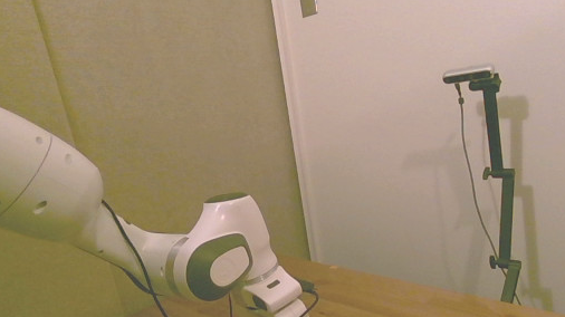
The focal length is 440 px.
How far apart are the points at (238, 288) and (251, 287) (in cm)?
2.4
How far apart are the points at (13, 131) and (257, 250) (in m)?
0.349
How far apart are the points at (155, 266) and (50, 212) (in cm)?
20.4
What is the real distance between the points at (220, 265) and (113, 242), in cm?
15.2
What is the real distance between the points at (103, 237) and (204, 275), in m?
0.148
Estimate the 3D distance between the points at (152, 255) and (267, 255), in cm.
16.9
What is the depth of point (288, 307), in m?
0.666
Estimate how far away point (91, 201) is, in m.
0.472
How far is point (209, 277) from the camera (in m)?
0.587
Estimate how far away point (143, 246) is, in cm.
64.5
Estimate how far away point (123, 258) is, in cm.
62.1
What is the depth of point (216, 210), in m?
0.639
